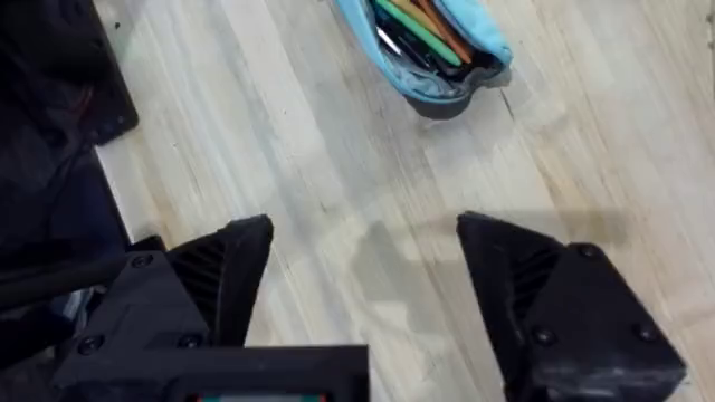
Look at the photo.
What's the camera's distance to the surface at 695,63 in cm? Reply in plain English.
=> The camera is 35.6cm from the surface at 695,63.
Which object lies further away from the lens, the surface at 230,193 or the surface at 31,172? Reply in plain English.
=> Farther: the surface at 31,172
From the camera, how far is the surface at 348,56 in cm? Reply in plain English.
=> That's 42.4cm.
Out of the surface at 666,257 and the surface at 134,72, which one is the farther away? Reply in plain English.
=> That's the surface at 134,72.
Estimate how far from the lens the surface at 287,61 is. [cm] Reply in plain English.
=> The depth is 43.9cm.
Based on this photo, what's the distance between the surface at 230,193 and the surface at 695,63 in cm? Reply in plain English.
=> That's roughly 46.4cm.
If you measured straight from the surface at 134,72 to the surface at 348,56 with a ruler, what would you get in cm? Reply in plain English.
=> I get 26.0cm.
